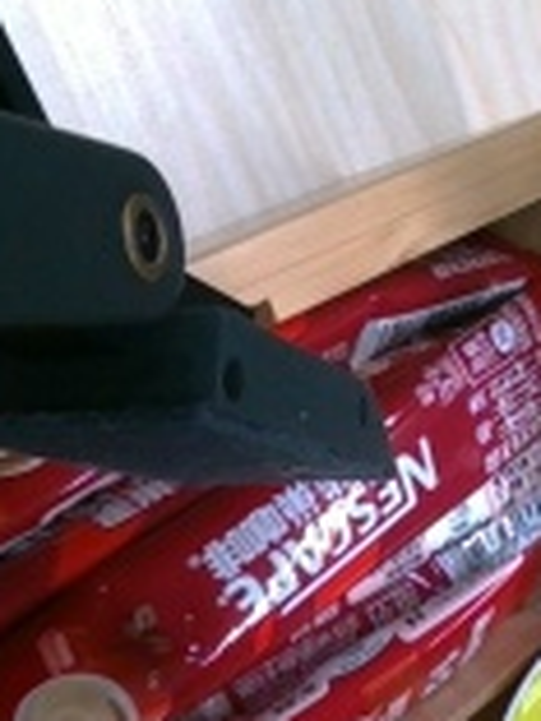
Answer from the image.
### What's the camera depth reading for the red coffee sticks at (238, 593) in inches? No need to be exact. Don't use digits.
five inches

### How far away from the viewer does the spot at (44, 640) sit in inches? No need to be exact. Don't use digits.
five inches

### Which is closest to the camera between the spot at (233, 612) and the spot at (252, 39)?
the spot at (233, 612)

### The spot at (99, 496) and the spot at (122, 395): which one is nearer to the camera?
the spot at (122, 395)

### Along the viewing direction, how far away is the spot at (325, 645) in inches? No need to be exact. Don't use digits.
six inches

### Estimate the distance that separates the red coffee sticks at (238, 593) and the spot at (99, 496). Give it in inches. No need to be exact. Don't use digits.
one inch

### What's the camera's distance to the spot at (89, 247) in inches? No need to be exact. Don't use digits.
three inches

